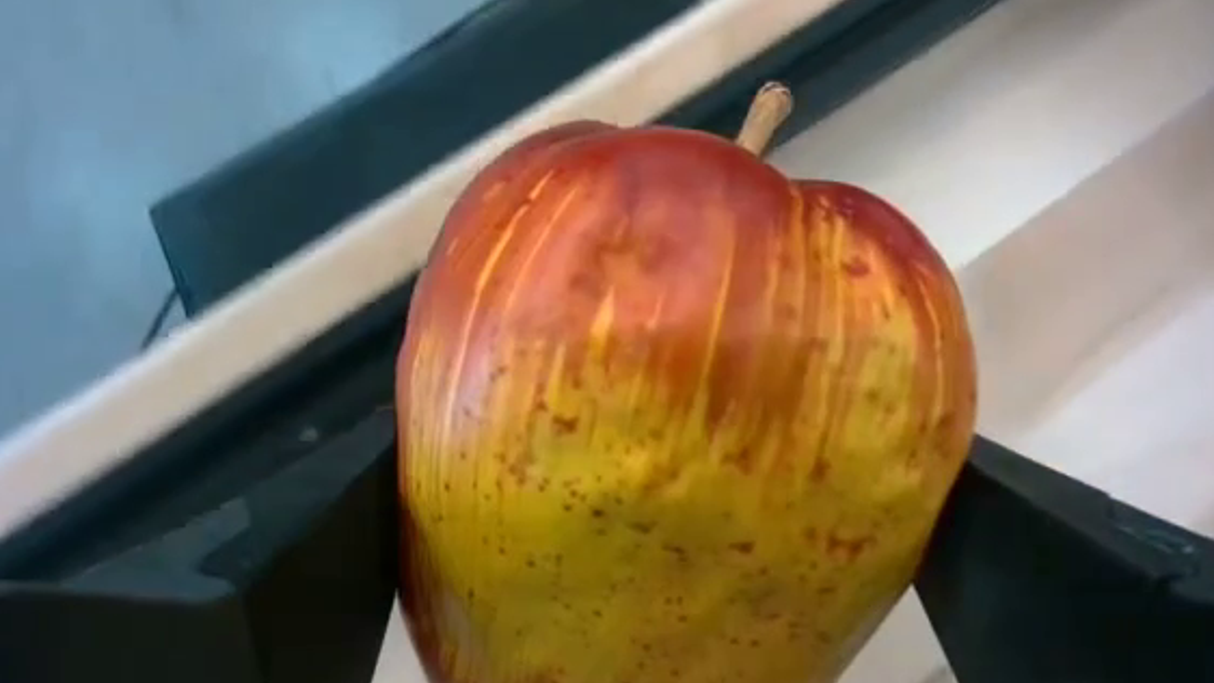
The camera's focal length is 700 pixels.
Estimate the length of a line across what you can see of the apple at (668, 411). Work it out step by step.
Real size ≈ 6.7 cm
Edges: (398, 411), (975, 411)
Size in the image = 975 - 398 = 577 px
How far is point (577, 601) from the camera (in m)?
0.074
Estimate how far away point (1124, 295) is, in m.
0.175
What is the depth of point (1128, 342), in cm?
17.4
